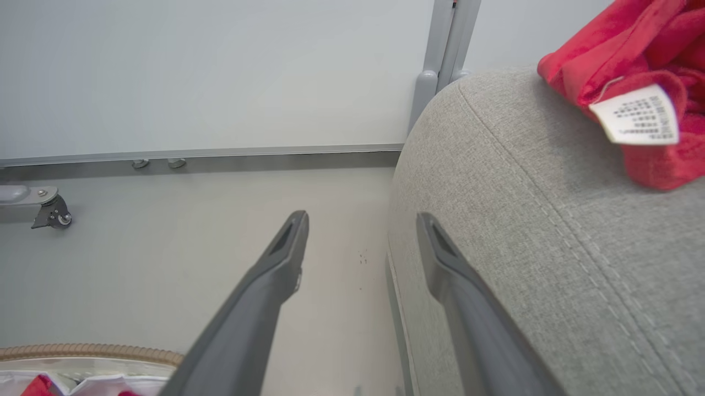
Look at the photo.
How far off is the surface at (374,353) from whoever took this picture in centimeters? Roughly is fine. Tell me briefly.
About 40cm from the camera.
How far off is the surface at (603,182) from whoever took this picture in centimeters? Roughly is fine. Tell me briefly.
About 13cm from the camera.
How far off is the surface at (146,357) from whoever took this picture in centimeters? Roughly is fine. Tell me briefly.
About 25cm from the camera.
How far off is the surface at (378,139) from whoever took this picture in centimeters? Roughly is fine. Tell me briefly.
About 61cm from the camera.
